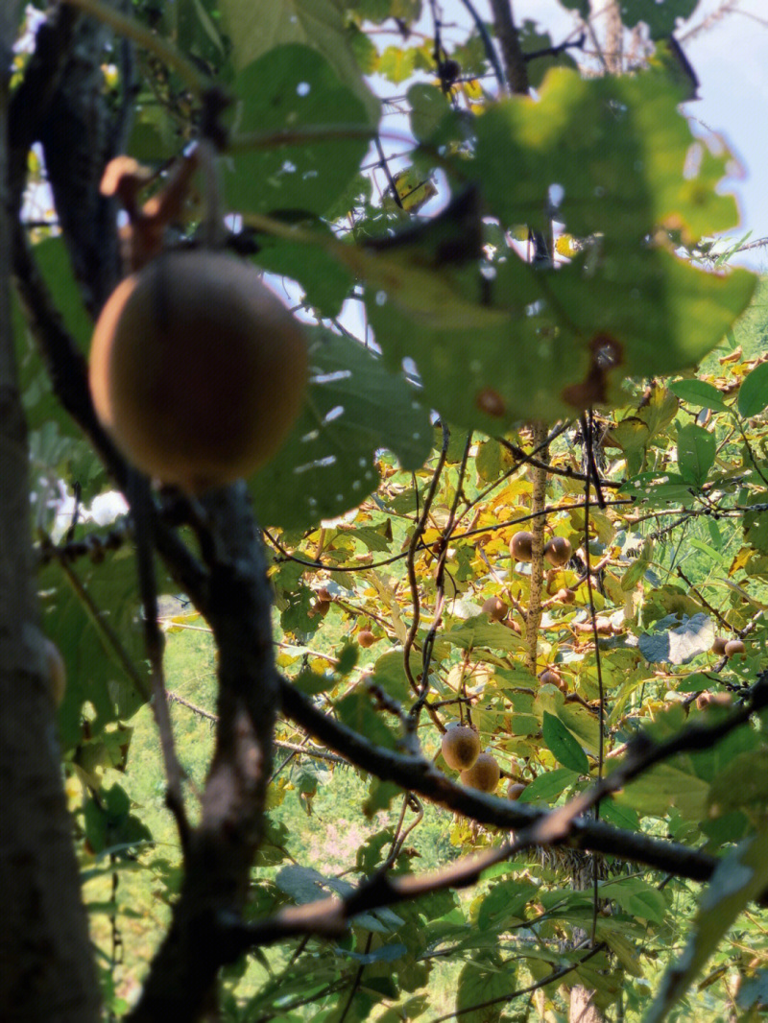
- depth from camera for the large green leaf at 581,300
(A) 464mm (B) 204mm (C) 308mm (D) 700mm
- C
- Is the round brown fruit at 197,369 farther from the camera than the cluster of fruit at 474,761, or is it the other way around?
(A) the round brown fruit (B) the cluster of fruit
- B
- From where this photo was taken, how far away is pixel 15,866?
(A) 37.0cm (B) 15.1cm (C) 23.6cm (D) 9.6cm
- C
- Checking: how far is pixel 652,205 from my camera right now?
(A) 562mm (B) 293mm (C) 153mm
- B
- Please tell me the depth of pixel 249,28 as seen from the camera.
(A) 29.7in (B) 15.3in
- B
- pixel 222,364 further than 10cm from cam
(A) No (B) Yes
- B
